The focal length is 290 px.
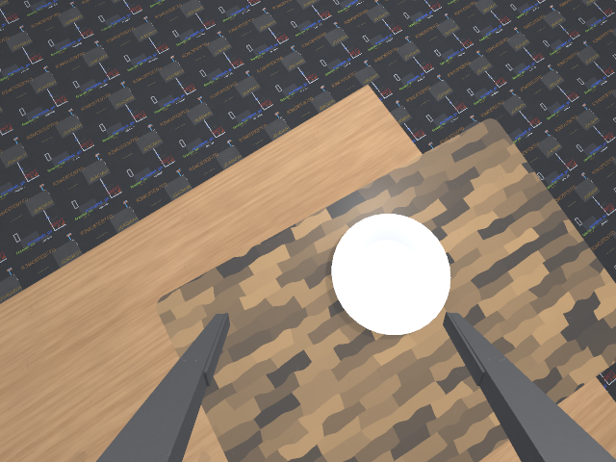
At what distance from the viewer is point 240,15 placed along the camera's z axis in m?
1.34

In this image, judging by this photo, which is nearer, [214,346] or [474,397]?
[214,346]

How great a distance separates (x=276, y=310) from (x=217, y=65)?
128.3 cm

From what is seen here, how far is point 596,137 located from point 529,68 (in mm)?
426

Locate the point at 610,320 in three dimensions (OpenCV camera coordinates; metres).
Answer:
(0.425, 0.126, 0.408)

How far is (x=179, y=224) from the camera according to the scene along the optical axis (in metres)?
0.41

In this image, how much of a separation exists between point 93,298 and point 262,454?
0.972 feet

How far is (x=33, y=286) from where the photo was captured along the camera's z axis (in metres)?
0.39

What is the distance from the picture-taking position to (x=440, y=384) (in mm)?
384

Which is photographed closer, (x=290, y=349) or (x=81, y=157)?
(x=290, y=349)

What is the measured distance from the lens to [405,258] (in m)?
0.41

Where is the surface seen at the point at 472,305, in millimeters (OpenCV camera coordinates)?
(228, 104, 404)

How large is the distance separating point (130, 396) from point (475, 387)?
1.467 ft

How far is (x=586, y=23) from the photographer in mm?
1415

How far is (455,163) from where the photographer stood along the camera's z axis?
0.44 m

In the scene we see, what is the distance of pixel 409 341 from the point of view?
392 mm

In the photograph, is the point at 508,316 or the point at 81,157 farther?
the point at 81,157

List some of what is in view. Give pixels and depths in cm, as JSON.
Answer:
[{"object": "plate", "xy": [391, 274], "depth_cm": 40.4}]
